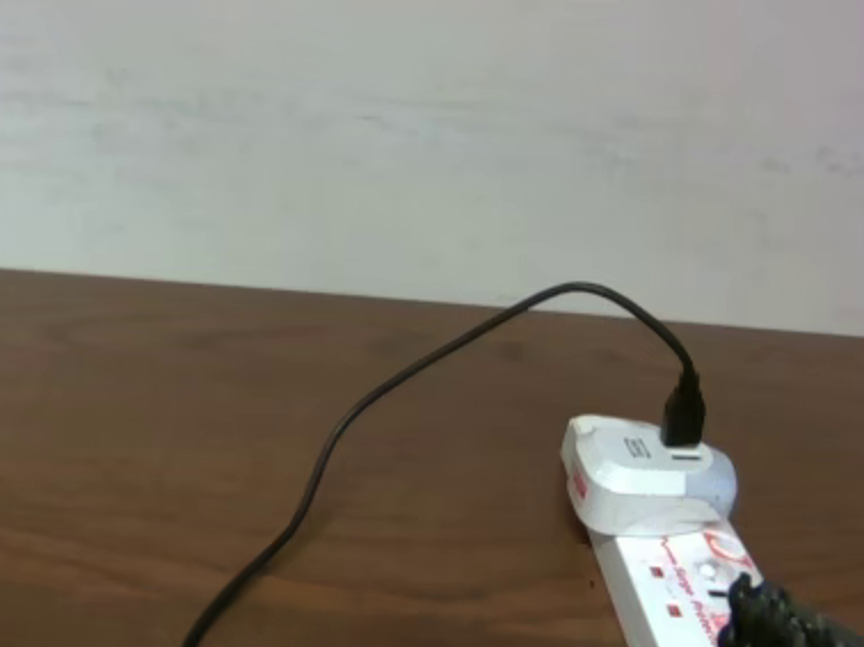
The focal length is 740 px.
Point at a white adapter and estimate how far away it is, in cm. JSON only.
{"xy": [652, 490], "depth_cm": 32.4}
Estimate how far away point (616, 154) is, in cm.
55.1
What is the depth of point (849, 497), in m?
0.409
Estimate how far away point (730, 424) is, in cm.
46.8
